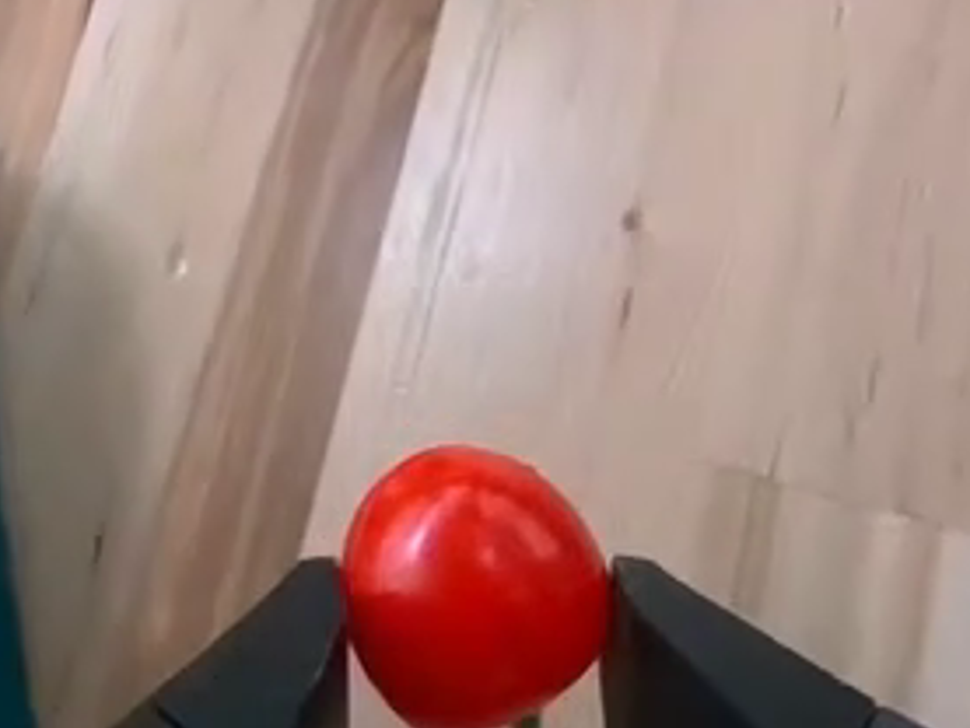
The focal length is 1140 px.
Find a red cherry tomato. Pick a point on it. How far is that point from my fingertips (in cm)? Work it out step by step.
Where the fingertips would meet: pixel (493, 622), depth ≈ 11.0 cm
Red cherry tomato: pixel (470, 551), depth ≈ 9.6 cm
Forward = object depth - fingertip depth = 9.6 - 11.0 = -1.4 cm
Right of the fingertips ≈ -0.3 cm
Down from the fingertips ≈ -0.8 cm
Total distance = √(forward² + right² + down²) = √((-1.4)² + (-0.3)² + (-0.8)²) = 1.6 cm
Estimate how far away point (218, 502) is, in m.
0.139
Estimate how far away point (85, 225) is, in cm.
14.3
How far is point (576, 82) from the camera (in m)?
0.150
